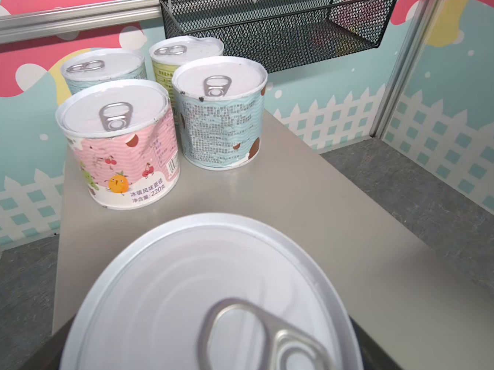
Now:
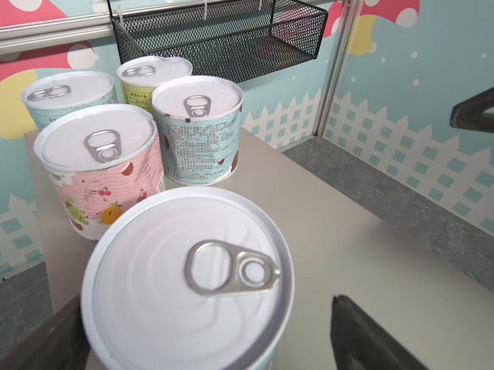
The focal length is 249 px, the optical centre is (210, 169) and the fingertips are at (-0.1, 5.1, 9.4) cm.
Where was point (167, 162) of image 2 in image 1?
[184, 142]
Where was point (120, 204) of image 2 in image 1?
[125, 174]
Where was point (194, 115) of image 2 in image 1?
[210, 95]
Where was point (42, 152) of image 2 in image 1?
[62, 118]
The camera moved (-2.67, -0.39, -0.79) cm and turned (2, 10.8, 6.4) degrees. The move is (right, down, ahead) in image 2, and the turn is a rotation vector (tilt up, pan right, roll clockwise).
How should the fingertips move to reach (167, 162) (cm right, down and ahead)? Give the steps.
In image 1: (184, 142)
Lens distortion: small
Corrected for the turn = (184, 142) rotated by (-2, -10.8, -6.4) degrees = (133, 156)
Shift in x = 133 - 167 = -34 px
Pixels from centre = 133 - 210 = -77 px
Depth = (focal length * move right - pixels from centre * move ahead) / shift = (249 * (-2.67) - (-77) * (-0.79)) / (-34) = (-664.83 - 60.83) / (-34) = -725.66 / (-34) = 21.3 cm
Right of the camera = (x - centre x) * depth / focal length = (167 - 210) * 21.3 / 249 = -3.7 cm
Down from the camera = (y - centre y) * depth / focal length = (162 - 169) * 21.3 / 249 = -0.6 cm
Offset = (right, down, depth) - fingertips = (-3.7, -0.6, 21.3) - (-0.1, 5.1, 9.4) = (-3.6, -5.7, 11.9) cm
Is that point where the fingertips would close? no
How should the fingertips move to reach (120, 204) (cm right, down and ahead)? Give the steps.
In image 1: (125, 174)
Lens distortion: small
Corrected for the turn = (125, 174) rotated by (-2, -10.8, -6.4) degrees = (70, 197)
Shift in x = 70 - 120 = -50 px
Pixels from centre = 70 - 210 = -140 px
Depth = (focal length * move right - pixels from centre * move ahead) / shift = (249 * (-2.67) - (-140) * (-0.79)) / (-50) = (-664.83 - 110.6) / (-50) = -775.43 / (-50) = 15.5 cm
Right of the camera ≈ -5.7 cm
Down from the camera ≈ 2.0 cm
Offset = (right, down, depth) - fingertips = (-5.7, 2.0, 15.5) - (-0.1, 5.1, 9.4) = (-5.6, -3.1, 6.1) cm
Is that point where the fingertips would close? no
